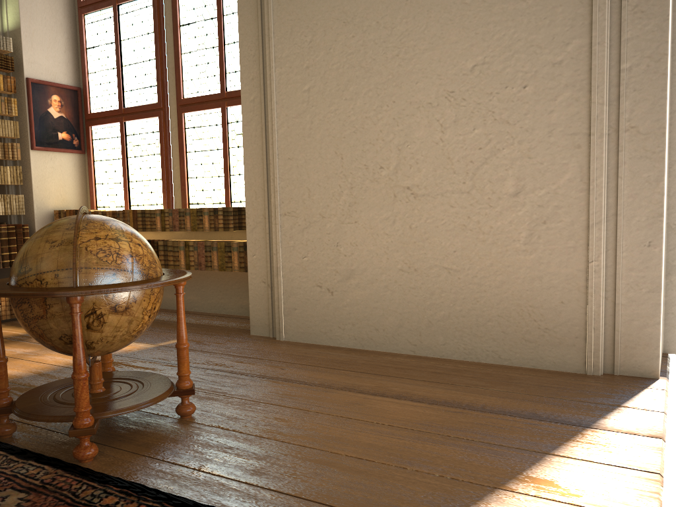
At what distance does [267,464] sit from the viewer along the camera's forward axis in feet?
10.5

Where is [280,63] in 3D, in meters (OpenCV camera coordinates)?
(-0.59, -2.05, 5.93)

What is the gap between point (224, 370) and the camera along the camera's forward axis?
514 centimetres

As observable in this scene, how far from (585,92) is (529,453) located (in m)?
2.85

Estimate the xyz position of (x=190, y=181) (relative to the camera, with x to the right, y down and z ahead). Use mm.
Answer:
(-2018, -1140, 8007)

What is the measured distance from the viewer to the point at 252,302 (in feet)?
21.4

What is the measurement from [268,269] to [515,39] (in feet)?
10.8

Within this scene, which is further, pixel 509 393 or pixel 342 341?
pixel 342 341

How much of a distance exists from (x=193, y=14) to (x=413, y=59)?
12.7 feet

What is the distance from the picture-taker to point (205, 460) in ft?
10.7

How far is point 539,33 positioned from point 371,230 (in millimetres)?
2190

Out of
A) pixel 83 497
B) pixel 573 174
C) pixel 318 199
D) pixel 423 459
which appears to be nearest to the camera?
pixel 83 497

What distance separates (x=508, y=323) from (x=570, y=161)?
143cm

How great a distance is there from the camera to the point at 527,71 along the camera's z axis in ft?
15.6

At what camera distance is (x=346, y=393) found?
4.41 meters

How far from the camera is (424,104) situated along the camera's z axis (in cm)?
521

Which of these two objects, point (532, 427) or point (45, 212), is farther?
point (45, 212)

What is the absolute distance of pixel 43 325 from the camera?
133 inches

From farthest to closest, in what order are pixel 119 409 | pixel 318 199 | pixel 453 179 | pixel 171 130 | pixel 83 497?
pixel 171 130
pixel 318 199
pixel 453 179
pixel 119 409
pixel 83 497

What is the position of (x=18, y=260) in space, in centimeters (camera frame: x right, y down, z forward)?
(-188, -3, 344)

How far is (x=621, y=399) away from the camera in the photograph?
4122 millimetres

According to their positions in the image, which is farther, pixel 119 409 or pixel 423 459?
pixel 119 409

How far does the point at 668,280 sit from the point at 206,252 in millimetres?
4956
